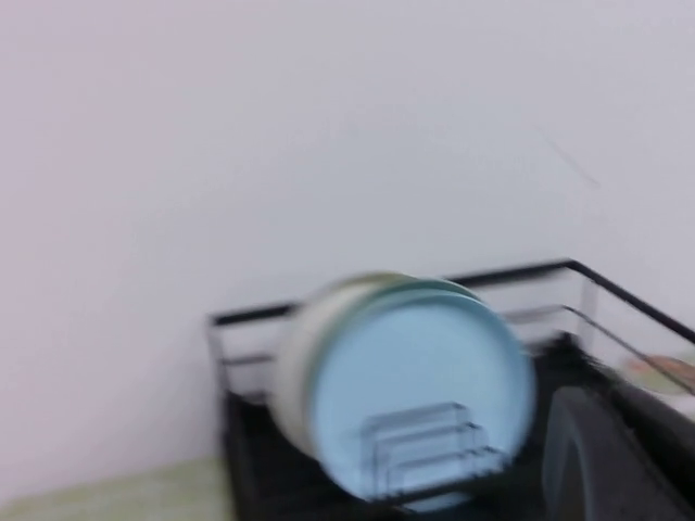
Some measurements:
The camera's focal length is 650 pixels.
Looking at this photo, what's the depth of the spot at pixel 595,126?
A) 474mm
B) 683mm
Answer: B) 683mm
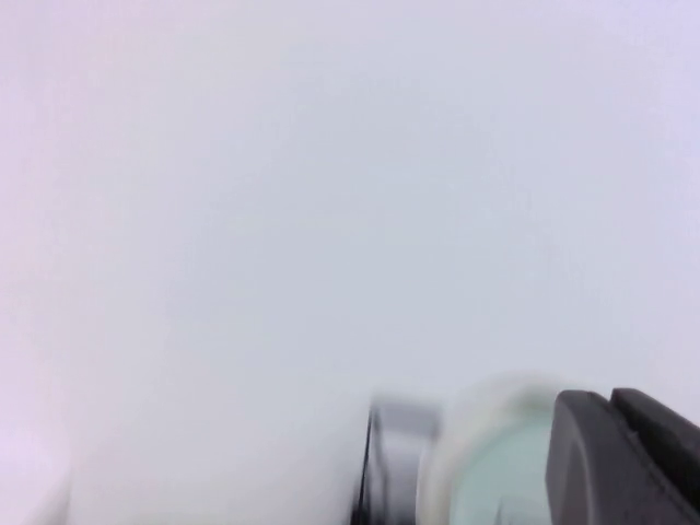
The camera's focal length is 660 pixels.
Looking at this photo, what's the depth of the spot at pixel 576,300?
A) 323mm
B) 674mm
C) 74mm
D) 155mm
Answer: B) 674mm
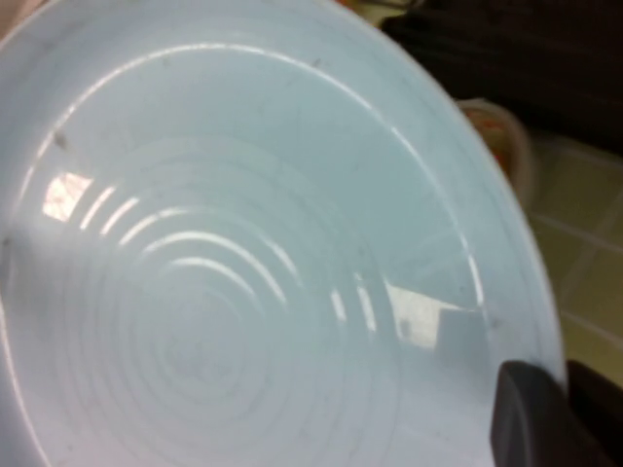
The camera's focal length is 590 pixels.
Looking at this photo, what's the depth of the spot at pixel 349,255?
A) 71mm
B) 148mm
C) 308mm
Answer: B) 148mm
